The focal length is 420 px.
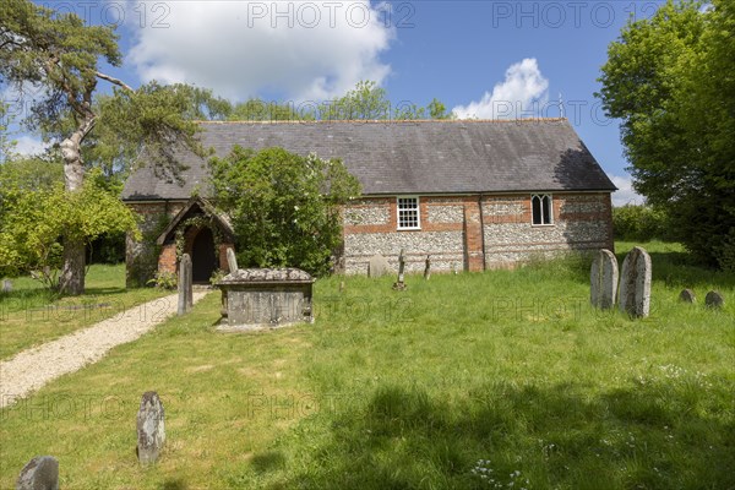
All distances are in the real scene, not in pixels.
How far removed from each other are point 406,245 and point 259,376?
15.6 m

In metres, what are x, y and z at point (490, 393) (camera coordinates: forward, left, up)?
(5.25, -1.55, -1.87)

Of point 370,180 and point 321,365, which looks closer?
point 321,365

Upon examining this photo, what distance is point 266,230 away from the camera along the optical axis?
18.1 metres

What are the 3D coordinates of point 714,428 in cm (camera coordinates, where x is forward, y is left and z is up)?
(425, -354, -187)

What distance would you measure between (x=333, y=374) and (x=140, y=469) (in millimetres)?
2830

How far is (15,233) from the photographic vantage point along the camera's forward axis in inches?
541

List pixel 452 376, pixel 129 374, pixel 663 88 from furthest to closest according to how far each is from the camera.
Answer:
pixel 663 88 > pixel 129 374 > pixel 452 376

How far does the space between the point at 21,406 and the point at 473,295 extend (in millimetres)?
10652

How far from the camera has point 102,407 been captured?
570cm

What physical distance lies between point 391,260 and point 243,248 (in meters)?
7.39

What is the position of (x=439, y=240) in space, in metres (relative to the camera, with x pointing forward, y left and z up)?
(22.06, -3.79, 0.23)

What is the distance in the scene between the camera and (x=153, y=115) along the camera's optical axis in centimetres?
1684

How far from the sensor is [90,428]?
507 cm

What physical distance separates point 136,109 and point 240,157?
4349 millimetres

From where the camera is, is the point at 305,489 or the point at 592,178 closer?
the point at 305,489

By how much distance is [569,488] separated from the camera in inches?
133

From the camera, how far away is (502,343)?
756 cm

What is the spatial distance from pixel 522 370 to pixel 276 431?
3.65 m

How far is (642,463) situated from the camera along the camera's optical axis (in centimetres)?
371

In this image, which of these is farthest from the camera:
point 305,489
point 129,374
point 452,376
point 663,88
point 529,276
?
point 663,88

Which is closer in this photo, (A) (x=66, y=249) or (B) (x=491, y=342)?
(B) (x=491, y=342)

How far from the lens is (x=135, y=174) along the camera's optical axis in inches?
851
